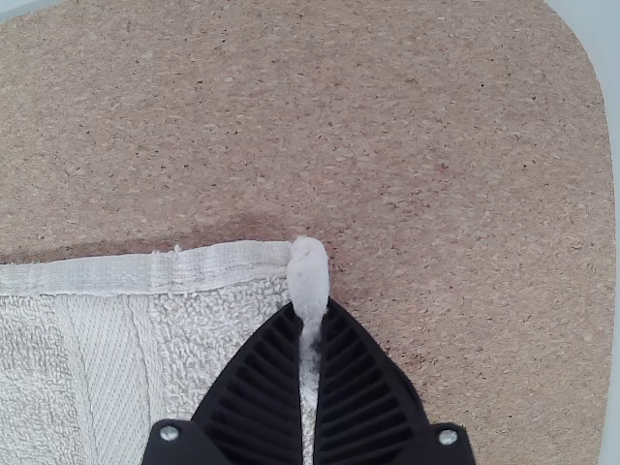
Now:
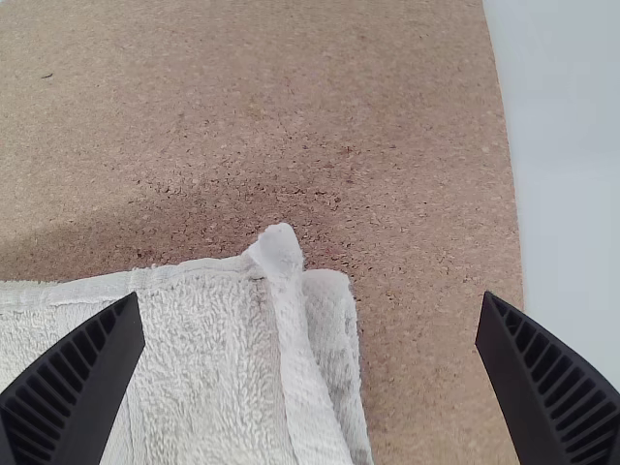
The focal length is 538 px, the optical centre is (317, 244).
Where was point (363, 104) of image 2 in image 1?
[446, 288]
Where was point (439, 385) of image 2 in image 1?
out of view
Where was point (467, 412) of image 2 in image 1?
out of view
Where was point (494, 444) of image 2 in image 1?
out of view
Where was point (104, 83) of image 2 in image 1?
[51, 232]
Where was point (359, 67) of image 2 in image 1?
[442, 225]
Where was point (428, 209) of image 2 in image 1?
[513, 422]
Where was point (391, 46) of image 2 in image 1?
[488, 187]
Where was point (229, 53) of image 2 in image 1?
[237, 196]
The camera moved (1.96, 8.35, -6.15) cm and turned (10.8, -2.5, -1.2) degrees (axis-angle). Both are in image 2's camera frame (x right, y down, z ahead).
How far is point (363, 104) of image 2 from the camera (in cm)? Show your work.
Same point in image 1: (446, 288)
Lens distortion: small
Without the rotation = (446, 288) rotated by (-10.8, 2.5, 1.2) degrees = (474, 397)
Disparity in y = 397 - 104 = 293 px
Pixels from centre = 397 - 244 = 153 px
Depth = (focal length * move down - pixels from centre * move ahead) / disparity = (538 * 8.35 - 153 * (-6.15)) / 293 = (4492.3 - (-940.95)) / 293 = 5433.25 / 293 = 18.5 cm
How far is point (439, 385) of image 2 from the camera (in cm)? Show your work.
Same point in image 1: out of view, so can't triangulate
Depth by eye ≈ 16.7 cm
